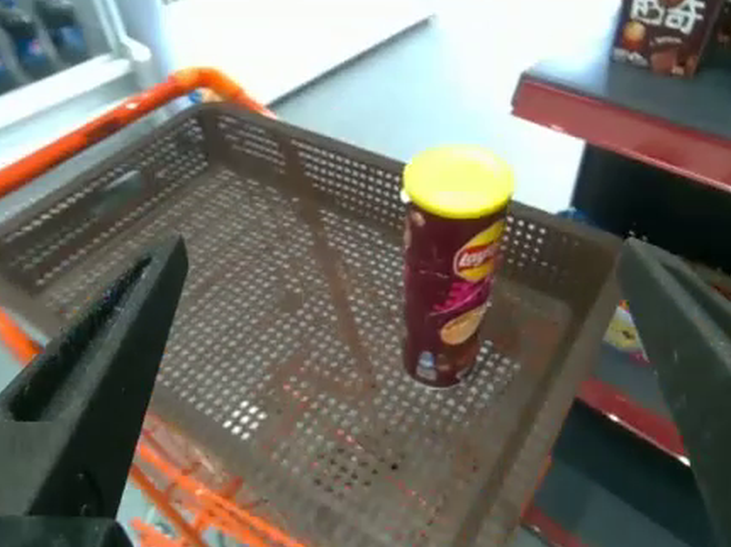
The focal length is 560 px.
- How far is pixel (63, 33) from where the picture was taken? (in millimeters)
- 1639 mm, roughly.
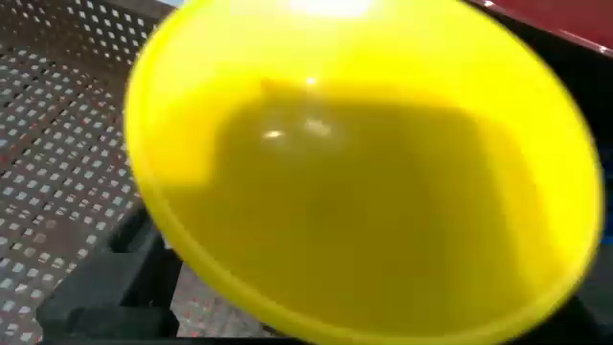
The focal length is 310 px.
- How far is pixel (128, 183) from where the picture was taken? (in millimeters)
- 243 mm, roughly.
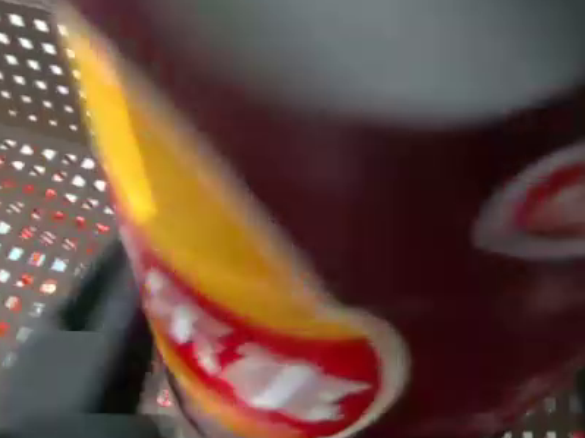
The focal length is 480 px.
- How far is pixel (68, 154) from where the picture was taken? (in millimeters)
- 237 mm, roughly.
